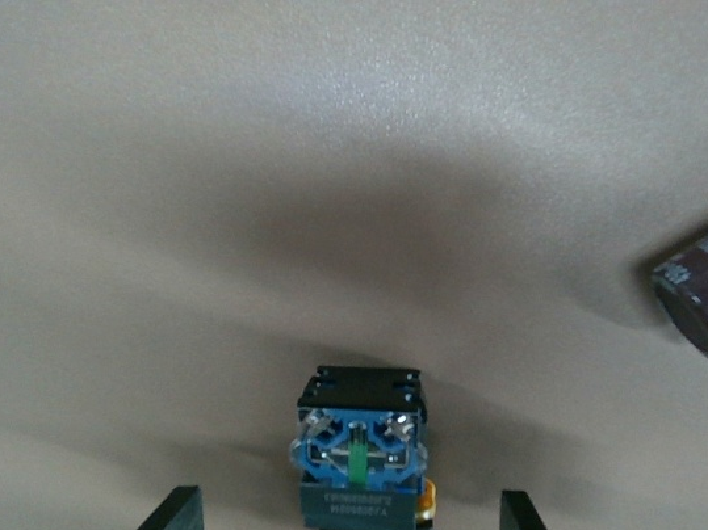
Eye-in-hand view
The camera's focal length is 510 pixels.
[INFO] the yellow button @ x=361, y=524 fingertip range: 0.023 m
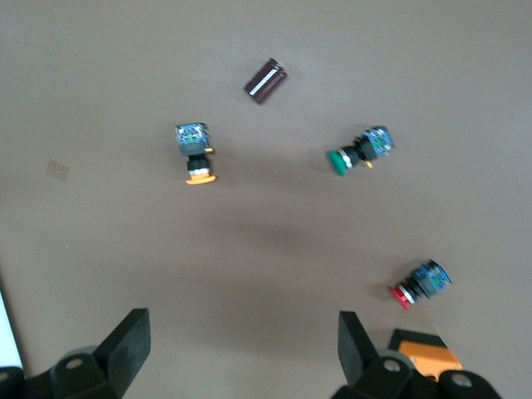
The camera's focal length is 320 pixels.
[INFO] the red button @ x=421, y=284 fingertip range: 0.382 m
